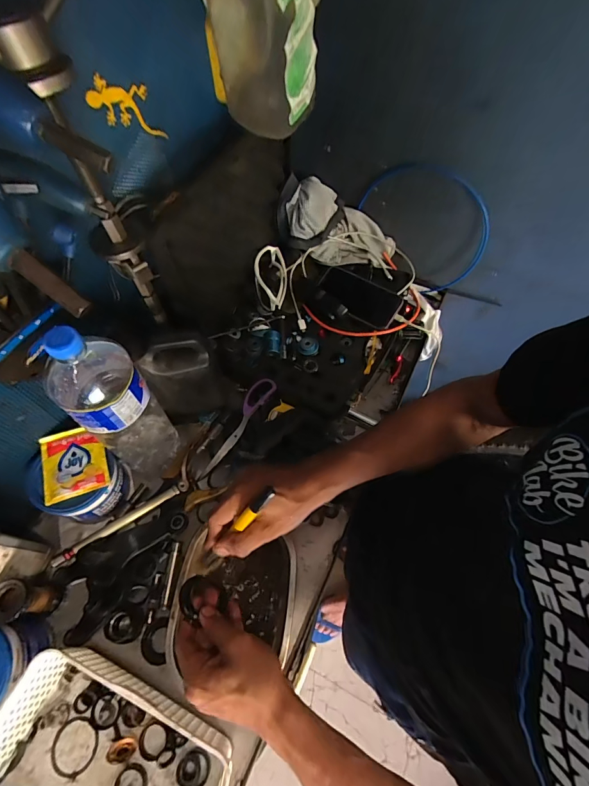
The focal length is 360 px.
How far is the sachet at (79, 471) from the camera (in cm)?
49.2
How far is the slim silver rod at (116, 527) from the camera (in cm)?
52.5
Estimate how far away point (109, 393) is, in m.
0.43
